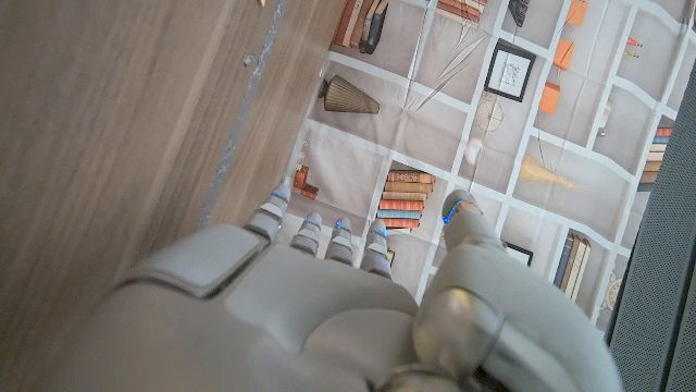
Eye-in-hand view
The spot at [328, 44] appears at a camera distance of 0.519 metres.
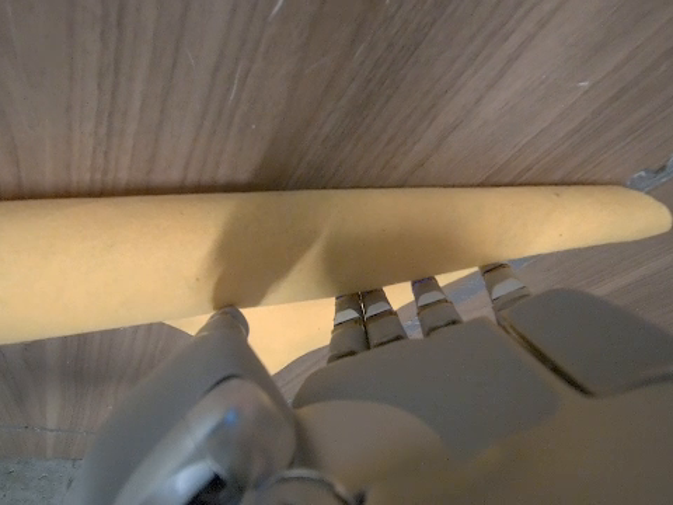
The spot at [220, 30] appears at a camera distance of 0.091 metres.
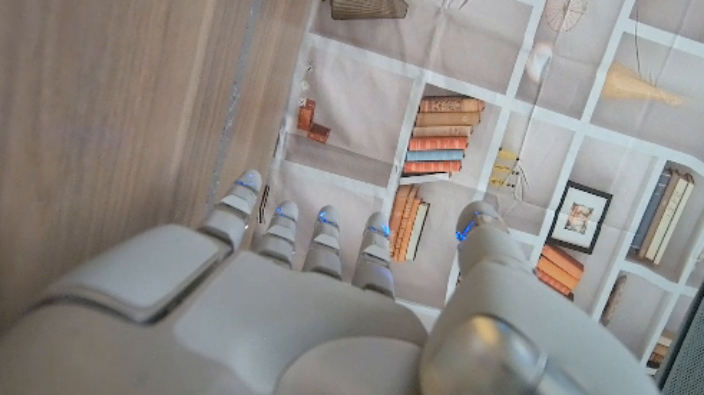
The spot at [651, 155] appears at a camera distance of 0.584 metres.
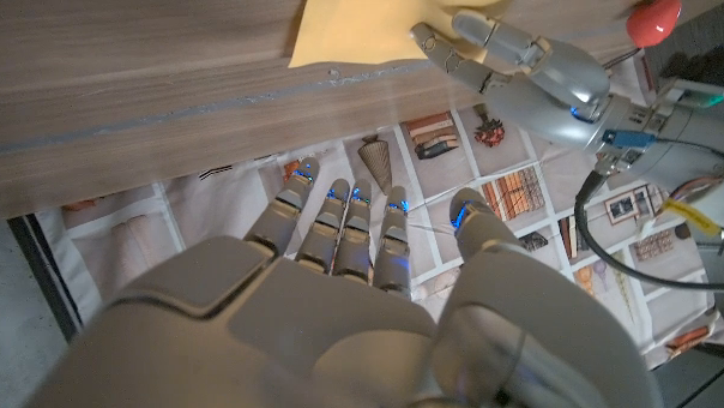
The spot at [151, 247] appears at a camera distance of 0.522 metres.
